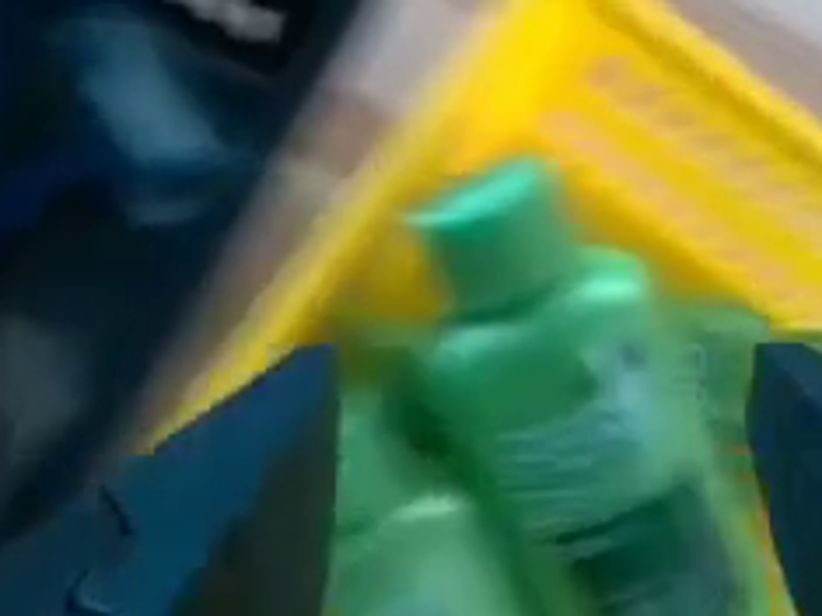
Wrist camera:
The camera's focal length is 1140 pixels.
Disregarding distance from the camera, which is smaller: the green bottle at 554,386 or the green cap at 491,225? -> green cap
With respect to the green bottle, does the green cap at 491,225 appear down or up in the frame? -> up
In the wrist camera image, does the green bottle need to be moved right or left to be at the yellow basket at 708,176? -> right
